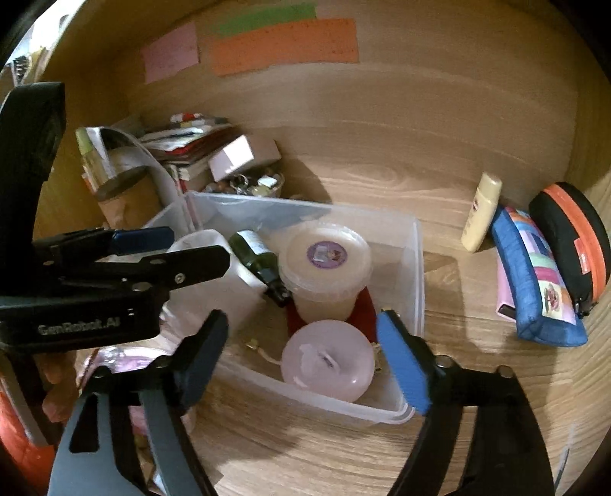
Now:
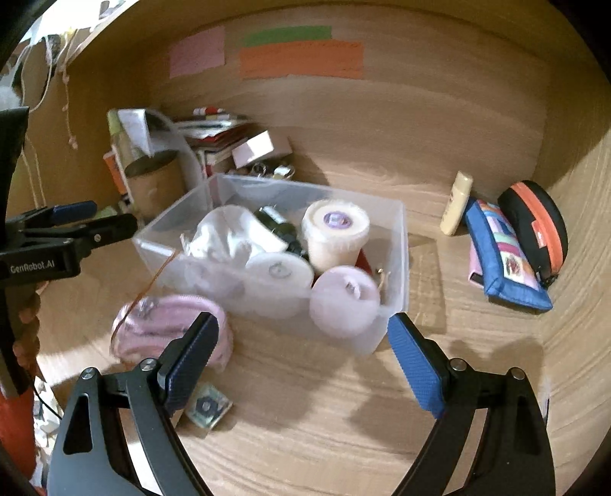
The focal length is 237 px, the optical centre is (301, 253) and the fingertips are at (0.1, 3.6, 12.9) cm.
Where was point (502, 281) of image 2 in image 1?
[540, 321]
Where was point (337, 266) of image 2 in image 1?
[323, 320]
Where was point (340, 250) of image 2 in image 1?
[327, 301]
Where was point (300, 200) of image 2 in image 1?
[289, 217]
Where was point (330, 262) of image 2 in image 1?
[316, 313]
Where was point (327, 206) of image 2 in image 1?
[313, 234]
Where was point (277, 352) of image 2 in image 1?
[253, 423]
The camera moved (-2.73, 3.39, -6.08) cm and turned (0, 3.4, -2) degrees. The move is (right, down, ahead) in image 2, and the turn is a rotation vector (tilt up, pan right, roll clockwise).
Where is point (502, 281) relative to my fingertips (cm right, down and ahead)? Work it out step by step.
Match in image 1: (540, 321)
Lens distortion: too large to triangulate
Depth ≈ 18.2 cm
Right of the camera ≈ 21.3 cm
Down from the camera ≈ 2.9 cm
Offset = (right, down, depth) - fingertips = (21.3, 2.9, 18.2) - (0.1, 3.6, 12.9) = (21.2, -0.7, 5.3) cm
Would closing now pinch that exact spot? no
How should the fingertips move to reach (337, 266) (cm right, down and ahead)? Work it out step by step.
Match in image 1: (323, 320)
Lens distortion: small
Without the rotation = (323, 320) rotated by (0, -3.4, 2) degrees = (307, 320)
Disparity in y = 320 - 266 = 54 px
Pixels from centre = 320 - 253 = 67 px
Depth = (focal length · move down - pixels from centre · move ahead) / disparity = (237 · 3.39 - 67 · (-6.08)) / 54 = (803.43 - (-407.36)) / 54 = 1210.79 / 54 = 22.4 cm
Right of the camera = (x - centre x) · depth / focal length = (337 - 301) · 22.4 / 237 = 3.4 cm
Down from the camera = (y - centre y) · depth / focal length = (266 - 253) · 22.4 / 237 = 1.2 cm
Offset = (right, down, depth) - fingertips = (3.4, 1.2, 22.4) - (0.1, 3.6, 12.9) = (3.3, -2.4, 9.5) cm
Would closing now pinch that exact spot? no
